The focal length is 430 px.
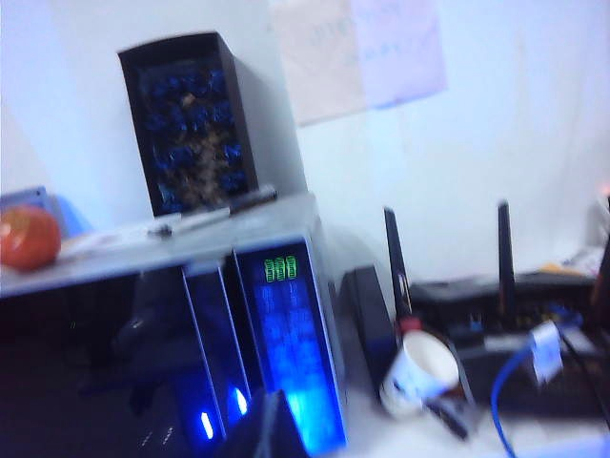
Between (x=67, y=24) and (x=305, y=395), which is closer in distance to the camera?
(x=305, y=395)

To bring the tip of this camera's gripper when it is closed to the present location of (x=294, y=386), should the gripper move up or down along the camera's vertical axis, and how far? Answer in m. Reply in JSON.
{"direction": "down", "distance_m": 0.137}

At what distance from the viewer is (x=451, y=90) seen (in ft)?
2.69

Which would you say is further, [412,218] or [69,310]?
[412,218]

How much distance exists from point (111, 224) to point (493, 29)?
92.6 centimetres

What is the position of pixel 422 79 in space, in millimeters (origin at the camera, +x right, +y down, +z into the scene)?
(210, -276, 813)

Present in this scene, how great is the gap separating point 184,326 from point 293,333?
0.12m

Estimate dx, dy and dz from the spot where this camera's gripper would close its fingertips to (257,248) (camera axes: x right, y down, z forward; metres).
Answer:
(-0.045, -0.016, 0.350)

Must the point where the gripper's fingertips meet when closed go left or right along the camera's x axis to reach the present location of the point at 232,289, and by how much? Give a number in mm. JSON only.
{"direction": "left", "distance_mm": 70}

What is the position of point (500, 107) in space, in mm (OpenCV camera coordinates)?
(362, -228, 828)

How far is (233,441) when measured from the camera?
7.9 centimetres

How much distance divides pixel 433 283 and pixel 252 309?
40.4cm

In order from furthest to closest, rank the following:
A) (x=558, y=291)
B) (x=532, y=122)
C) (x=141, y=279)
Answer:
1. (x=532, y=122)
2. (x=558, y=291)
3. (x=141, y=279)

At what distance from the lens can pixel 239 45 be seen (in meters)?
0.97

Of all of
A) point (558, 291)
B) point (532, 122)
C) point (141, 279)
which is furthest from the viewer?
point (532, 122)

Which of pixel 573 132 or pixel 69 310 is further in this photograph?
pixel 573 132

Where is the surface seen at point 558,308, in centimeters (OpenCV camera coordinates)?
(35.5, 11.6, 62.5)

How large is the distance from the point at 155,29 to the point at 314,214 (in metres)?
0.66

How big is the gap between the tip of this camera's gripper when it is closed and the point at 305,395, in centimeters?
40.9

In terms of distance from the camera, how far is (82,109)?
995 millimetres

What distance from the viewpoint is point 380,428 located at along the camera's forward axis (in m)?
0.55

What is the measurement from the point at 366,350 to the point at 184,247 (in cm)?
29.8

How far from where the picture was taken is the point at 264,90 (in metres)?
0.99

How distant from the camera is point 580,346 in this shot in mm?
527

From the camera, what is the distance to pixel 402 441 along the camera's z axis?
0.52 m

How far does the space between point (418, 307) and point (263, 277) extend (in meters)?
0.31

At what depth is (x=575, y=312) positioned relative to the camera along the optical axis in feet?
1.99
